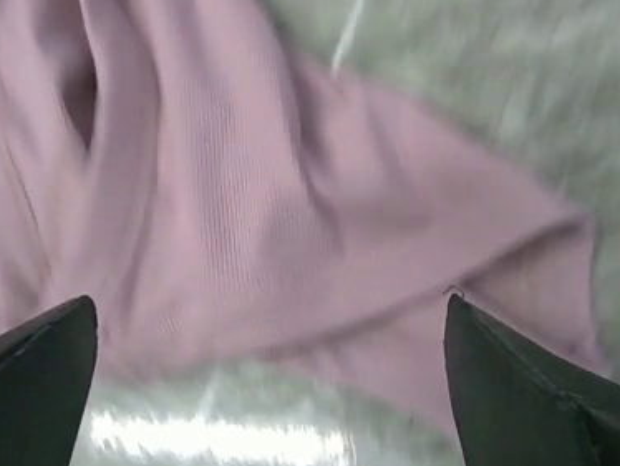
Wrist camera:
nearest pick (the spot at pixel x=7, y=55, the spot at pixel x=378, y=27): the spot at pixel x=378, y=27
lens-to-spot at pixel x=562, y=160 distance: 9.0 inches
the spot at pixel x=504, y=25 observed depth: 9.3 inches
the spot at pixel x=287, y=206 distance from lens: 10.0 inches
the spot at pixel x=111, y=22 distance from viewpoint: 10.9 inches
